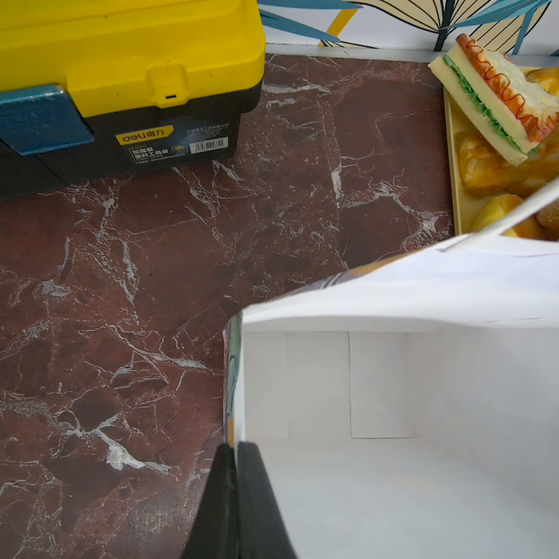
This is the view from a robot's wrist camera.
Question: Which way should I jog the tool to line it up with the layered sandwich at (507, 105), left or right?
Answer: From what I can see, right.

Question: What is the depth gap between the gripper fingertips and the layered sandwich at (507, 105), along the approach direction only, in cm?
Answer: Looks like 31.1 centimetres.

